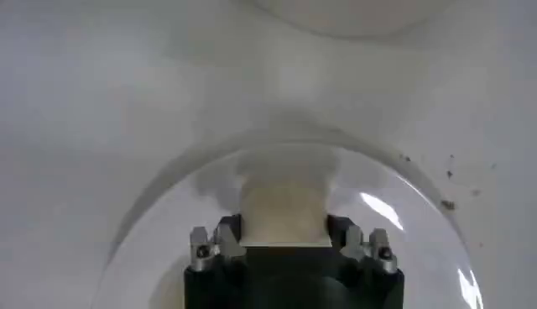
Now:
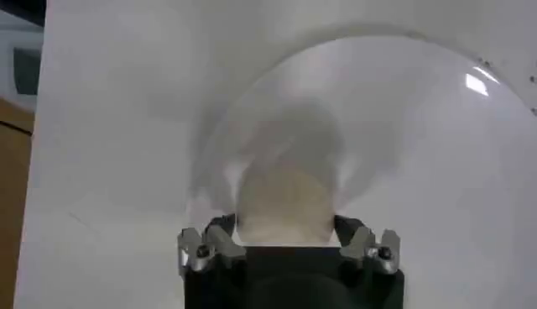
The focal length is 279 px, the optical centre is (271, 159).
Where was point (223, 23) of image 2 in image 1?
[143, 121]
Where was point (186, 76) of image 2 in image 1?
[101, 177]
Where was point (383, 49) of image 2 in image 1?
[304, 150]
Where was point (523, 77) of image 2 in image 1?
[440, 171]
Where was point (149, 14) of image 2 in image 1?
[64, 113]
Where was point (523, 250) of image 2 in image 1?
out of view
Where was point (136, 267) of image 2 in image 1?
out of view
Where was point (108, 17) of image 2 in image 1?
[18, 116]
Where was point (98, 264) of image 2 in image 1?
out of view
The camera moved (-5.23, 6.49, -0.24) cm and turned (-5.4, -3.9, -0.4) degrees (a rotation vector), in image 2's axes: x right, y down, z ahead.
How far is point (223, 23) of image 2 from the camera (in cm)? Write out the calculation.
In image 1: (143, 121)
Lens distortion: small
Without the rotation = (143, 121) rotated by (5.4, 3.9, 0.4) degrees = (164, 94)
Disparity in y = 94 - 23 = 71 px
Pixels from centre = 94 - 159 = -65 px
Depth = (focal length * move down - pixels from centre * move ahead) / disparity = (279 * 6.49 - (-65) * (-0.24)) / 71 = (1810.71 - 15.6) / 71 = 1795.11 / 71 = 25.3 cm
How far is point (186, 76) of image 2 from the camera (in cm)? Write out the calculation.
In image 1: (101, 177)
Lens distortion: small
Without the rotation = (101, 177) rotated by (5.4, 3.9, 0.4) degrees = (126, 149)
Disparity in y = 149 - 76 = 73 px
Pixels from centre = 149 - 159 = -10 px
Depth = (focal length * move down - pixels from centre * move ahead) / disparity = (279 * 6.49 - (-10) * (-0.24)) / 73 = (1810.71 - 2.4) / 73 = 1808.31 / 73 = 24.8 cm
